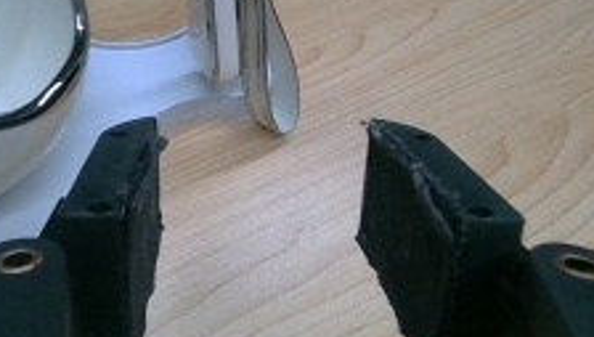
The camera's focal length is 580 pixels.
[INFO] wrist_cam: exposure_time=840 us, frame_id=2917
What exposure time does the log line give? 840 us
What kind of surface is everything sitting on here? A light wood-grain surface
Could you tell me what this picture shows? Two dark gripper jaws reach over a wood-grain surface, with part of a rounded white object with a shiny dark rim at the left and a looped, strip-like object standing on a flat white piece near the top.
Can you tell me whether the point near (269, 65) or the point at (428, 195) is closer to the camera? The point at (428, 195).
